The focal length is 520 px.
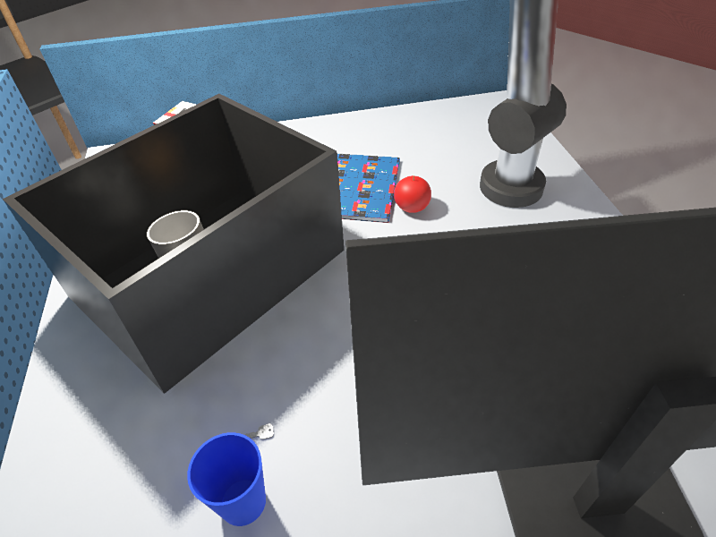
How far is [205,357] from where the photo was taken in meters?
0.813

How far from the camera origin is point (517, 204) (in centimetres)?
103.7

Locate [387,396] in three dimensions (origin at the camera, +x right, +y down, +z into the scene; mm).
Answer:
(25, 106, 428)

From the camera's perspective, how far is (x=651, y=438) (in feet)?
1.563

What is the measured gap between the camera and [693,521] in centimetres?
62.4

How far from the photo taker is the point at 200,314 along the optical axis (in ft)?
2.485

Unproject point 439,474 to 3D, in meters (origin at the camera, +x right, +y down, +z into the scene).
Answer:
(0.088, 0.222, 0.558)

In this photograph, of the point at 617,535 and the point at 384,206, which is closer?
the point at 617,535

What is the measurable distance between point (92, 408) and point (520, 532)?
2.014ft

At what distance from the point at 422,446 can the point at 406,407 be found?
81 millimetres

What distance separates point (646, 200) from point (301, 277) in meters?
1.664

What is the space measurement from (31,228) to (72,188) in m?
0.118

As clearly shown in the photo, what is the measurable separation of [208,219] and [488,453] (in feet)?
2.412

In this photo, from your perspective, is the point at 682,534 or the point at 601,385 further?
the point at 682,534

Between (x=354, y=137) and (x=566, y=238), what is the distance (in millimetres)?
988

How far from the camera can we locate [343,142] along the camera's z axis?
123.2cm

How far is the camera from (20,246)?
103.0 centimetres

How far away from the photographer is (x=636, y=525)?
2.041 feet

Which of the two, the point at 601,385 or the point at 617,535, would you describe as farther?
the point at 617,535

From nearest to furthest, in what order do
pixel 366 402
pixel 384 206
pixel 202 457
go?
pixel 366 402, pixel 202 457, pixel 384 206

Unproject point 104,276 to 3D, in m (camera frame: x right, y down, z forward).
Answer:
(-0.462, 0.014, 0.945)

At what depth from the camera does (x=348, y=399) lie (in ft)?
2.501

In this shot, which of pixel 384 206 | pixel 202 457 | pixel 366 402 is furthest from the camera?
pixel 384 206
